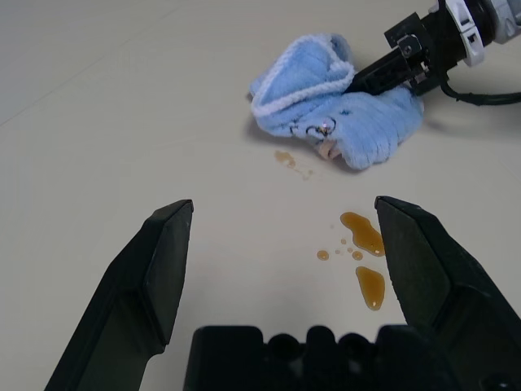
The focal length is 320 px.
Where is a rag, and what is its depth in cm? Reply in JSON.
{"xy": [301, 102], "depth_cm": 31.5}
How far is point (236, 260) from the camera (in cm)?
25.8
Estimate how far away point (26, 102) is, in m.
0.388
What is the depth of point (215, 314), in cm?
23.3
